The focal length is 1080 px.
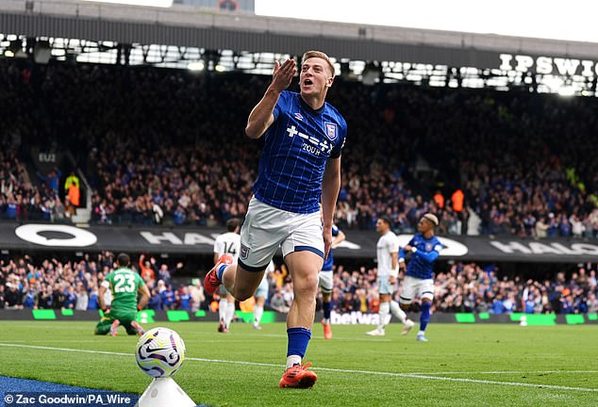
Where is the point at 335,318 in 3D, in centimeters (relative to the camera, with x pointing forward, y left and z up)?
(3744, -126, -400)

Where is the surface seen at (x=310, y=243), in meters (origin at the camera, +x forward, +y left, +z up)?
(8.82, -0.10, -0.33)

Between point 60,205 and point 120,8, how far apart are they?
765 cm

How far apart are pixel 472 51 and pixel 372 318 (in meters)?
12.4

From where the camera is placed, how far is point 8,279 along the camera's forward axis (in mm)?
33875

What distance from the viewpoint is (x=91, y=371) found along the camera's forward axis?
989 centimetres

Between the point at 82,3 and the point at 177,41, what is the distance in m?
3.71

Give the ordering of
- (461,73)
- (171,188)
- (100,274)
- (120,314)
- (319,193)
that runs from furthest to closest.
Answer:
(461,73) > (171,188) > (100,274) > (120,314) > (319,193)

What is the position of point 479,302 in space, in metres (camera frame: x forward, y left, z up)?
(41.25, -6.89, -3.80)

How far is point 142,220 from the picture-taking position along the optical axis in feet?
133

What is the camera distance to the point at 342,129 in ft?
30.0

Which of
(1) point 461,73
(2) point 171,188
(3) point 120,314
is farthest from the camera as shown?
(1) point 461,73

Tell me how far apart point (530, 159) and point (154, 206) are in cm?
1939

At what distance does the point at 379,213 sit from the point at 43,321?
17.9 m

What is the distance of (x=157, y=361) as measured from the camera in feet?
20.3

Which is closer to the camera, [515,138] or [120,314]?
[120,314]

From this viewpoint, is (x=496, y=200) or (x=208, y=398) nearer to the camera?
(x=208, y=398)

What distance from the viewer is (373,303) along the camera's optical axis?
38594 mm

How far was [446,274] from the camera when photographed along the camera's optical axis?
147 ft

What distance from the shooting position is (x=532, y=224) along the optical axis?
47.3 meters

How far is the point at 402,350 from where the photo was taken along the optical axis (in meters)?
15.5

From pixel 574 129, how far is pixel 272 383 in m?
46.9

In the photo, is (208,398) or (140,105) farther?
(140,105)
